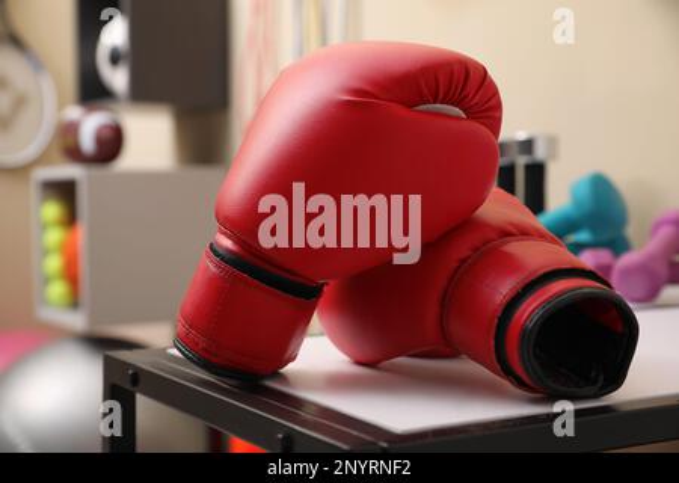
**Question:** Planning a pinch grasp: is the shelf unit narrower than the 30 centimeters finger gap?
**Answer:** No

**Question:** Which is farther away in this picture, the teal dumbbell at (590, 216) or the shelf unit? Use a full sentence.
**Answer:** Of the teal dumbbell at (590, 216) and the shelf unit, the more remote from the camera is the shelf unit.

